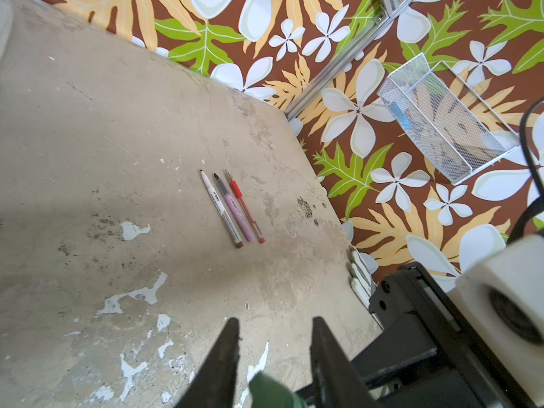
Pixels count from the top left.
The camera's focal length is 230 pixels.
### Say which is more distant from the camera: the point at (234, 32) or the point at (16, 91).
the point at (234, 32)

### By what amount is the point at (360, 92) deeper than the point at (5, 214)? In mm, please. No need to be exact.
roughly 499 mm

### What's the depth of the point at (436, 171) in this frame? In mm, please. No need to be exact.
roughly 577 mm

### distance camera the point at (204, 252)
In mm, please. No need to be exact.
roughly 308 mm

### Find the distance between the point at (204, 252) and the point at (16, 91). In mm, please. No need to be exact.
roughly 254 mm

